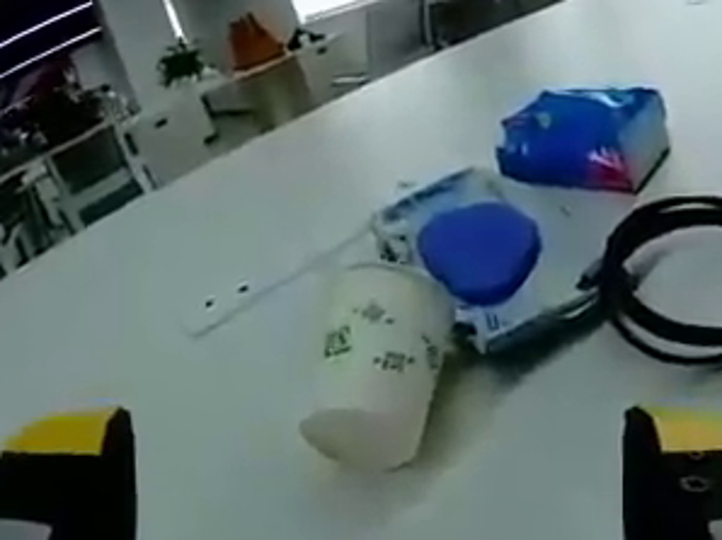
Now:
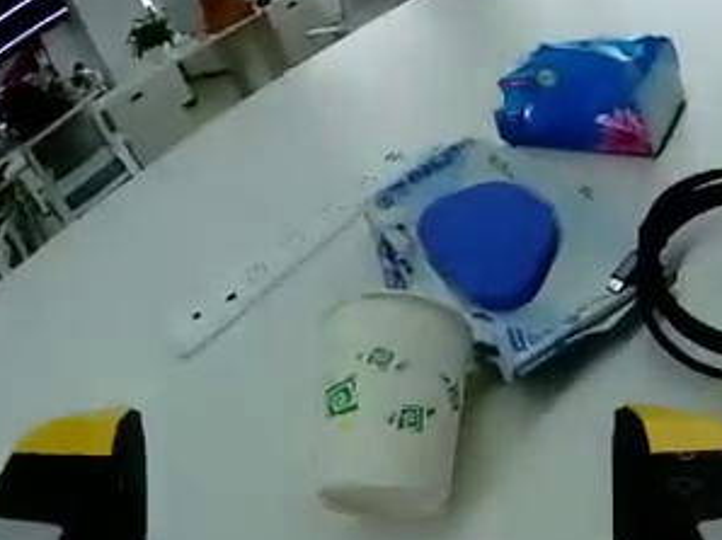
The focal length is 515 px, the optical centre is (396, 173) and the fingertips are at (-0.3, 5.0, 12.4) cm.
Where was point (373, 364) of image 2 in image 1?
[366, 317]
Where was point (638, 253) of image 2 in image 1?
[604, 258]
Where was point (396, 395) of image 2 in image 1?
[383, 343]
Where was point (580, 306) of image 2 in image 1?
[551, 301]
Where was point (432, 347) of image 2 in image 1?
[417, 310]
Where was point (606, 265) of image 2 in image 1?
[577, 268]
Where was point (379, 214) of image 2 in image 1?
[384, 226]
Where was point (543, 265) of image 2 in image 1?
[523, 270]
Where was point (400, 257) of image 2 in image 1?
[400, 260]
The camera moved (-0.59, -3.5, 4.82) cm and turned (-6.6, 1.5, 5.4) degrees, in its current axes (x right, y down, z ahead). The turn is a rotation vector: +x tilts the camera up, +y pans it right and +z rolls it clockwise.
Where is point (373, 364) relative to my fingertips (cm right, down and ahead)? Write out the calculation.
Same point in image 1: (366, 317)
Lens distortion: small
Corrected for the turn = (366, 317) rotated by (6.6, -1.5, -5.4) degrees = (364, 258)
Parallax in y = 258 - 364 = -106 px
Pixels from centre = 258 - 173 = 85 px
Depth = (focal length * move down - pixels from centre * move ahead) / parallax = (515 * (-3.5) - 85 * 4.82) / (-106) = (-1802.5 - 409.7) / (-106) = -2212.2 / (-106) = 20.9 cm
Right of the camera ≈ -1.0 cm
Down from the camera ≈ 8.1 cm
Offset = (right, down, depth) - fingertips = (-1.0, 8.1, 20.9) - (-0.3, 5.0, 12.4) = (-0.7, 3.1, 8.5) cm
Would the fingertips close on that exact spot? no
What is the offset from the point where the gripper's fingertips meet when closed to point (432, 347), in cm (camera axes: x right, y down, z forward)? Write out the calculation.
Same point in image 1: (417, 310)
Lens distortion: small
Corrected for the turn = (417, 310) rotated by (6.6, -1.5, -5.4) degrees = (413, 246)
Parallax in y = 246 - 347 = -101 px
Pixels from centre = 246 - 173 = 73 px
Depth = (focal length * move down - pixels from centre * move ahead) / parallax = (515 * (-3.5) - 73 * 4.82) / (-101) = (-1802.5 - 351.86) / (-101) = -2154.36 / (-101) = 21.3 cm
Right of the camera ≈ 1.6 cm
Down from the camera ≈ 7.5 cm
Offset = (right, down, depth) - fingertips = (1.6, 7.5, 21.3) - (-0.3, 5.0, 12.4) = (1.9, 2.5, 8.9) cm
Would the fingertips close on that exact spot? no
